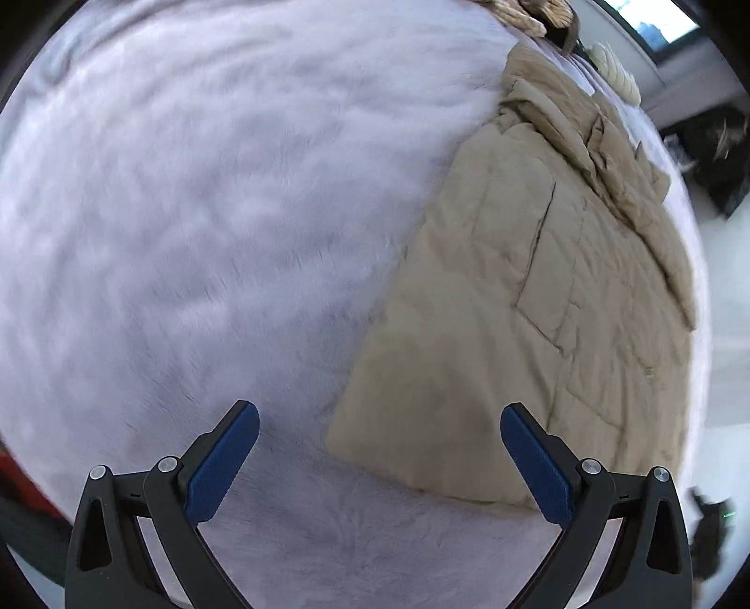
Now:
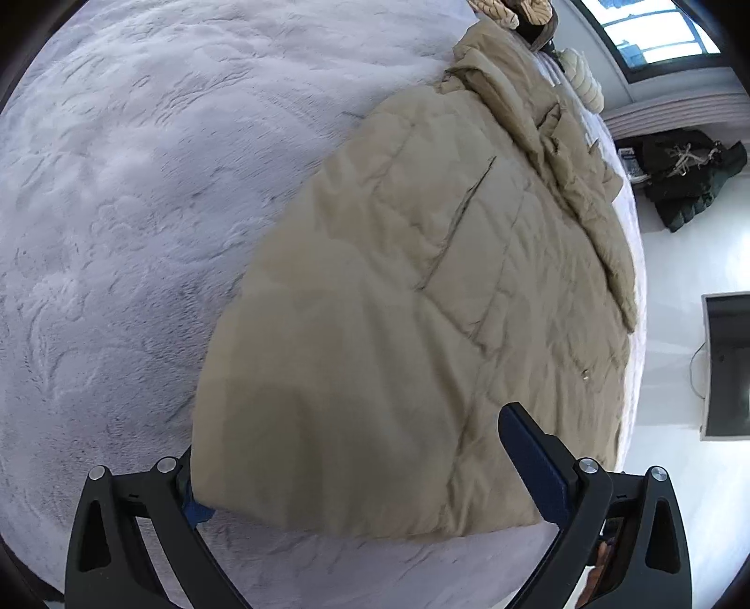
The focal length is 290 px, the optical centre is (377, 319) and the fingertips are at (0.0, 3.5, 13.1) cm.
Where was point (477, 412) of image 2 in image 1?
[559, 401]
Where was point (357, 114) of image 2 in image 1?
[442, 162]
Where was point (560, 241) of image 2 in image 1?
[618, 251]
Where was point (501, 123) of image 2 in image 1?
[555, 147]
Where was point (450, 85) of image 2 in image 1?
[507, 118]
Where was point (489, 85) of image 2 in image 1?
[539, 114]
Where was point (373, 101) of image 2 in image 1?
[451, 148]
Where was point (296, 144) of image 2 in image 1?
[403, 195]
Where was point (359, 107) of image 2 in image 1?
[441, 155]
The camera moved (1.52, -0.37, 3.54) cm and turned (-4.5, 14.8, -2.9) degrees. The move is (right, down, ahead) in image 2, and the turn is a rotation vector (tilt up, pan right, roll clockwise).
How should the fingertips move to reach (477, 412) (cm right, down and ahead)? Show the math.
Match in image 1: (559, 401)
Lens distortion: too large to triangulate
Estimated depth ≈ 12.2 cm
Right of the camera ≈ 4.5 cm
Down from the camera ≈ 4.2 cm
Offset = (right, down, depth) - fingertips = (4.5, 4.2, 12.2) - (0.0, 3.5, 13.1) = (4.5, 0.7, -0.9) cm
Between the fingers? maybe
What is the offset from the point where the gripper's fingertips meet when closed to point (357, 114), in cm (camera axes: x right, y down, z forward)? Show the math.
Match in image 1: (442, 162)
Lens distortion: too large to triangulate
Estimated depth ≈ 13.3 cm
Right of the camera ≈ -1.2 cm
Down from the camera ≈ -11.6 cm
Offset = (right, down, depth) - fingertips = (-1.2, -11.6, 13.3) - (0.0, 3.5, 13.1) = (-1.2, -15.1, 0.2) cm
Between the fingers? no
